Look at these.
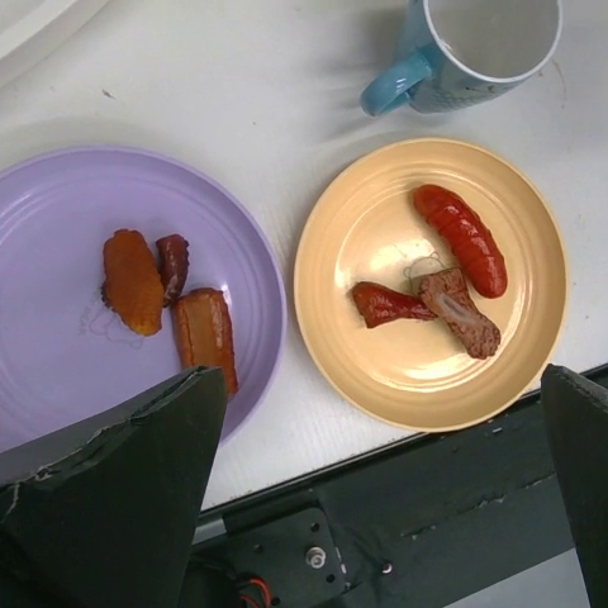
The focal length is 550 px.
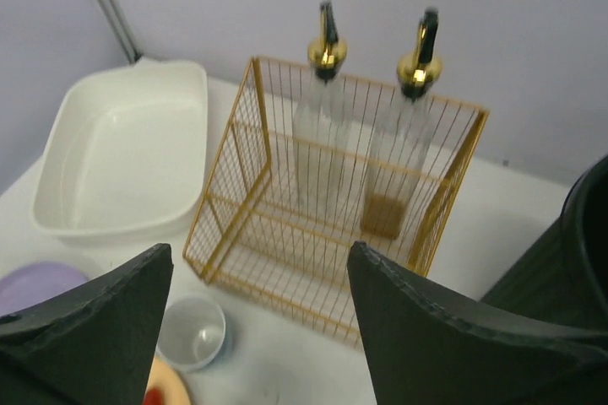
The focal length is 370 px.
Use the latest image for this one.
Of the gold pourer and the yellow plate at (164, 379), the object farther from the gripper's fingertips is the yellow plate.
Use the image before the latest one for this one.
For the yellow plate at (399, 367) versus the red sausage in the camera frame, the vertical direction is down.
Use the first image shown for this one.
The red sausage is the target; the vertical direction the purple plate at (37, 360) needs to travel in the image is up.
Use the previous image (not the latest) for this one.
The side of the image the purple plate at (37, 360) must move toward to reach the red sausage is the right.
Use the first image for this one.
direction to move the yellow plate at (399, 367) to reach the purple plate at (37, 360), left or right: left
